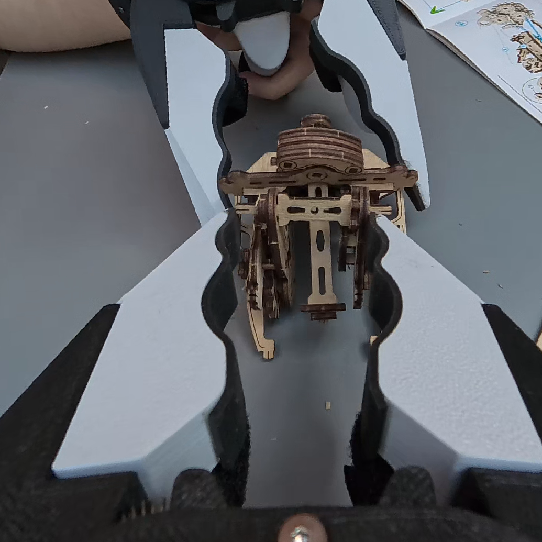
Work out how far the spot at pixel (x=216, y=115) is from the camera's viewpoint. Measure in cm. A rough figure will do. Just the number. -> 18
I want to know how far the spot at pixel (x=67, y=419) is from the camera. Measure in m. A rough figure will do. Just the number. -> 0.07
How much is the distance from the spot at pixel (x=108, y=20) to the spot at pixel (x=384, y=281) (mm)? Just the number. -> 314
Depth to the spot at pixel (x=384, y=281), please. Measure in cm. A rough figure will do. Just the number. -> 10
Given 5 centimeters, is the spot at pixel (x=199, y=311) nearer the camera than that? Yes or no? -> no
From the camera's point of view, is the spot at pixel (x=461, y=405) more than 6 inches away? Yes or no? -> no
